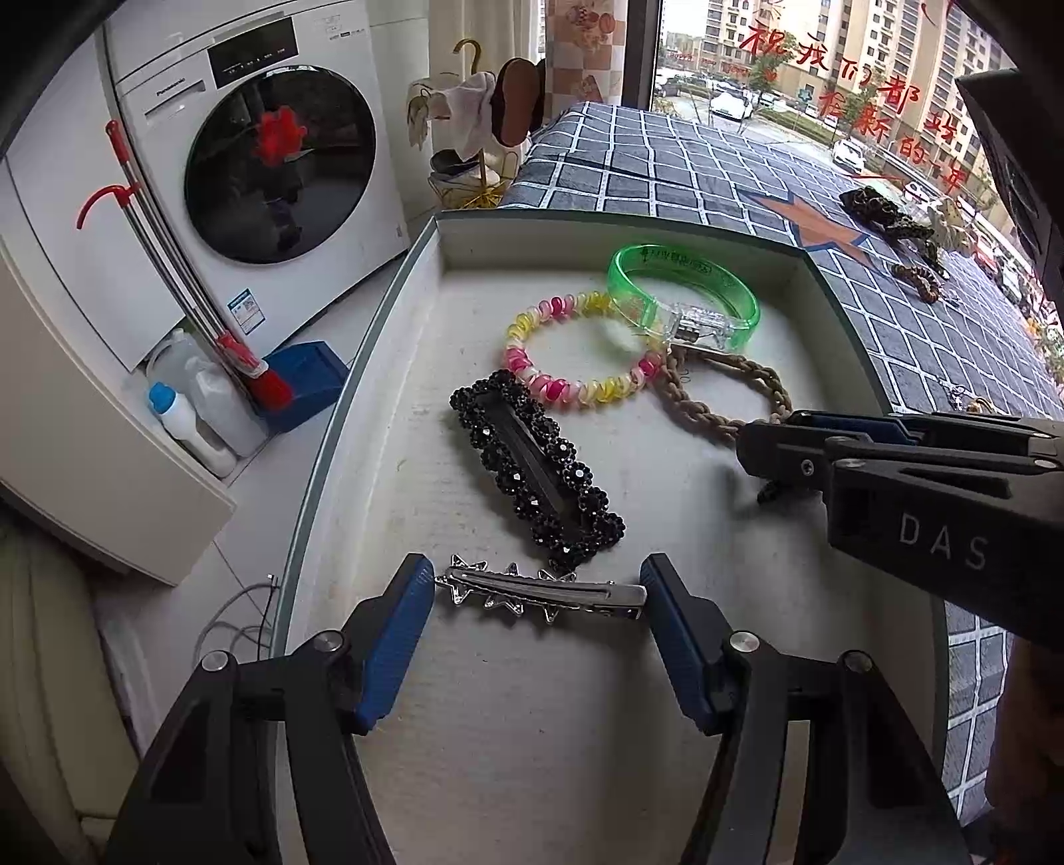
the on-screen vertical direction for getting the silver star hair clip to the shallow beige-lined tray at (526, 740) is down
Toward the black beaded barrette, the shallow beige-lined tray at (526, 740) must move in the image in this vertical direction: up.
